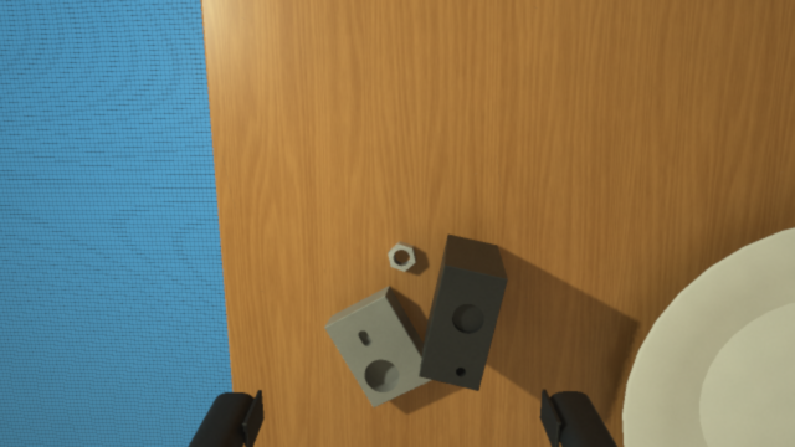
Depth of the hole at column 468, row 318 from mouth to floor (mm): 4
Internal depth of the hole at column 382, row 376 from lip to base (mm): 12
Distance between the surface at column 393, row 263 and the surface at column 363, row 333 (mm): 49
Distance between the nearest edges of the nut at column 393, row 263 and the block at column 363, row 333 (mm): 15
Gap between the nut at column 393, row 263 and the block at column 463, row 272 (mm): 16
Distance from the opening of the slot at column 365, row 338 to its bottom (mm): 5
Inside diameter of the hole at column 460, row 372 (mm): 5
